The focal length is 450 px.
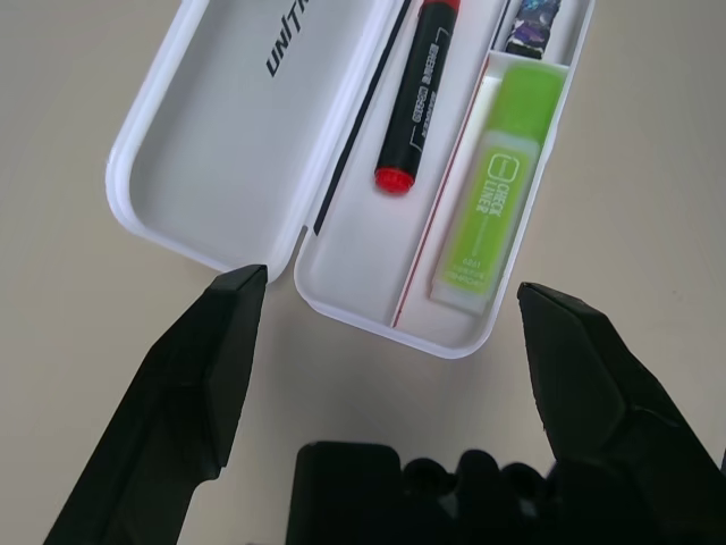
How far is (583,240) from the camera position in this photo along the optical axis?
0.618ft

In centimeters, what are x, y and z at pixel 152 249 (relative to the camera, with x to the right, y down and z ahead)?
(-10.2, -1.2, 21.8)

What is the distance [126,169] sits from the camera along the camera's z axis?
0.381 feet

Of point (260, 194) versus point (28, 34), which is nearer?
point (260, 194)

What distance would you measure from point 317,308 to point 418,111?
0.098m

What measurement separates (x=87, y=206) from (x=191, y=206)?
122 mm

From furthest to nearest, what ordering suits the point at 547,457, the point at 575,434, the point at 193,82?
the point at 547,457, the point at 193,82, the point at 575,434

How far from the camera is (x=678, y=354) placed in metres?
0.172

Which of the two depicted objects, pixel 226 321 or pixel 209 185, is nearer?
pixel 226 321

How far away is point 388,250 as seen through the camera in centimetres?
19.7

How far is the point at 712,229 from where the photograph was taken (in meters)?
0.181

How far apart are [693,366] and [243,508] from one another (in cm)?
18.8

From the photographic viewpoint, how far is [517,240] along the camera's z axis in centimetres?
19.0

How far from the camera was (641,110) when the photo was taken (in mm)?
197

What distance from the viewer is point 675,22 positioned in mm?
204

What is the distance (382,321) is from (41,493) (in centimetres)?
17.1

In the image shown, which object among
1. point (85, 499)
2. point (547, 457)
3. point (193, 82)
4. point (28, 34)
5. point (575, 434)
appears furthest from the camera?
point (28, 34)

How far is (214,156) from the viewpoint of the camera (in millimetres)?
149

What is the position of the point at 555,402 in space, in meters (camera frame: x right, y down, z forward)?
(0.042, 0.028, 0.097)

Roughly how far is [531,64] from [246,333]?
177 millimetres

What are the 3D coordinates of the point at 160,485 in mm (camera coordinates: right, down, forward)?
(-32, 34, 71)

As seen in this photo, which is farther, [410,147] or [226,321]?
[410,147]

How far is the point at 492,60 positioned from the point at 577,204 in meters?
0.078
